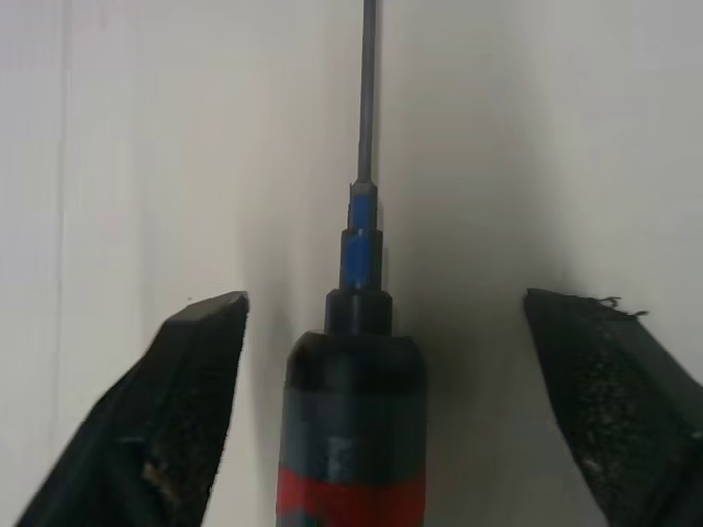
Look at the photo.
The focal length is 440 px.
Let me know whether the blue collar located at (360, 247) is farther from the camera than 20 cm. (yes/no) No
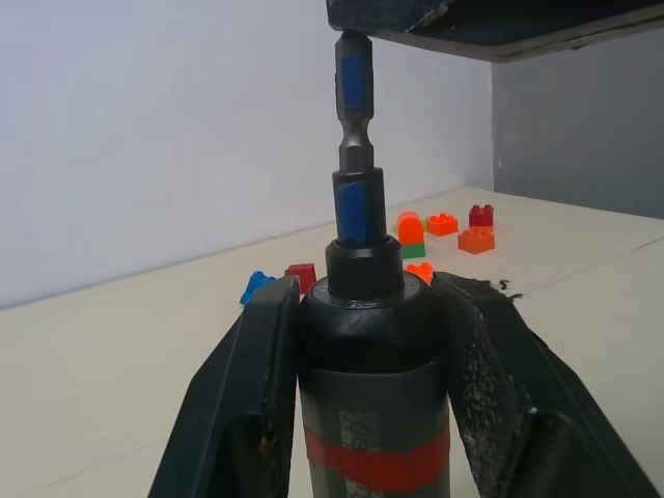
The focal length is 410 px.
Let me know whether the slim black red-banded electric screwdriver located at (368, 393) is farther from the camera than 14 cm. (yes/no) No
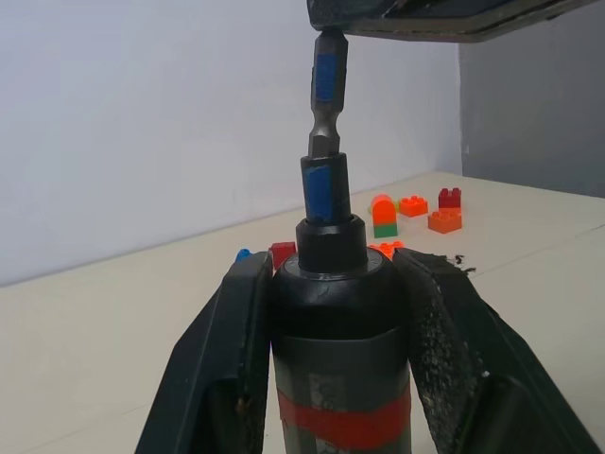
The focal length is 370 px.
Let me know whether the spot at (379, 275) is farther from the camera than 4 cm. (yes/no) Yes
